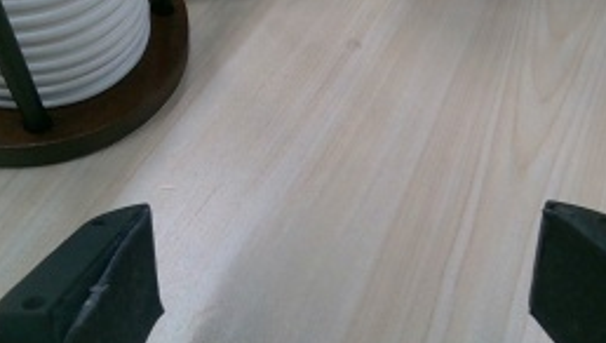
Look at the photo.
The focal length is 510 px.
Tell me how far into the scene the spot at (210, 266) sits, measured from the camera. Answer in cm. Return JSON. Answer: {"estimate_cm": 15.1}
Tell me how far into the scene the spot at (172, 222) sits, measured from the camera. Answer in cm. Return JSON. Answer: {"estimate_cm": 15.6}
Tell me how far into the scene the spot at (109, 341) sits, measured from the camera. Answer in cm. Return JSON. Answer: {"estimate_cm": 7.6}
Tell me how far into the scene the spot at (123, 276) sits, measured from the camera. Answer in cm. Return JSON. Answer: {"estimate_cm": 8.2}
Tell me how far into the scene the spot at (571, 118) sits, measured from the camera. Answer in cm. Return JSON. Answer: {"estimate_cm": 21.2}
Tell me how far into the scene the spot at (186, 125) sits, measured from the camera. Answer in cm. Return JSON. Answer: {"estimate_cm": 17.7}
